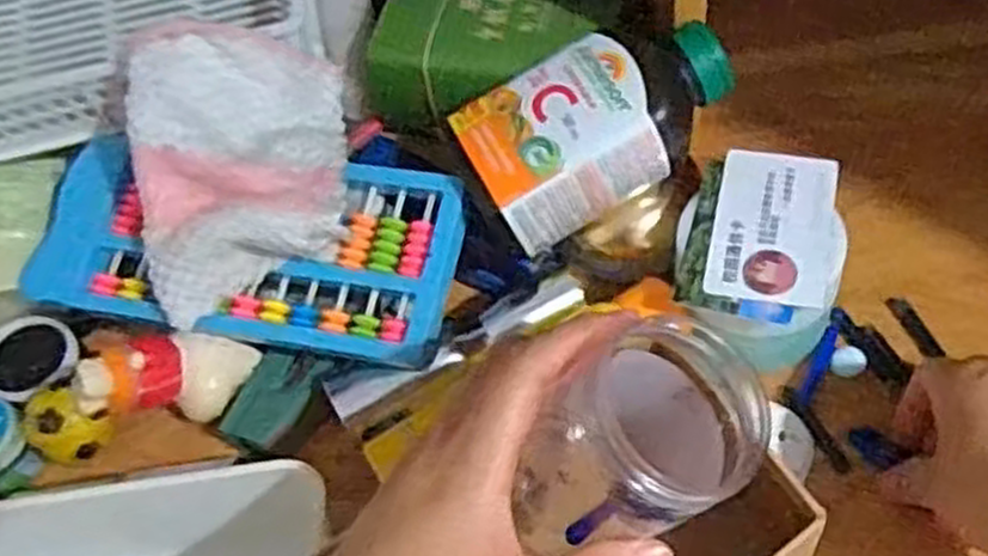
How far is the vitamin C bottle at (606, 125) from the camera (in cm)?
46.1
